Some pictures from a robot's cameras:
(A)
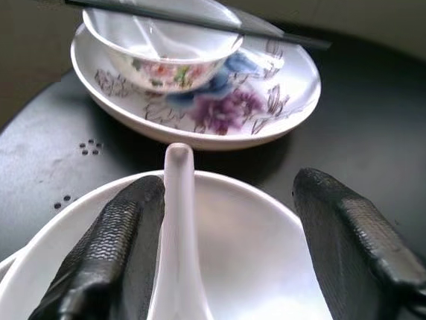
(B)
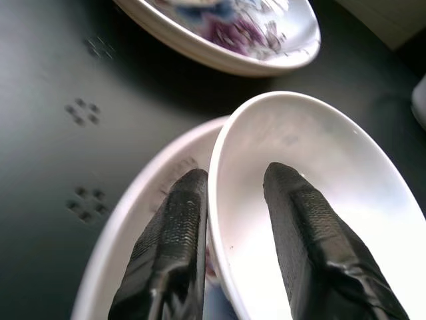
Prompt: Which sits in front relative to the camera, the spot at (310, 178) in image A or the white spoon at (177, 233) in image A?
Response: the spot at (310, 178) in image A

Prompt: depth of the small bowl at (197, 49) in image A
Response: 10.4 in

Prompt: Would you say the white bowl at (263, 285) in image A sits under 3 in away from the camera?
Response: no

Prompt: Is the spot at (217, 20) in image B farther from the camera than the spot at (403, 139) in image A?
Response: no

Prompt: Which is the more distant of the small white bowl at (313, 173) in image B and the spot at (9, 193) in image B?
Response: the small white bowl at (313, 173) in image B

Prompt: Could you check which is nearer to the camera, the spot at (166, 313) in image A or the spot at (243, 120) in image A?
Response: the spot at (166, 313) in image A

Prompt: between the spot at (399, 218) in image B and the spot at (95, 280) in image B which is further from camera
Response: the spot at (399, 218) in image B

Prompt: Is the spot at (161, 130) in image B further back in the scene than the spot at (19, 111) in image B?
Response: yes

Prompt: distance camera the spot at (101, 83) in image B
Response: 5.9 in

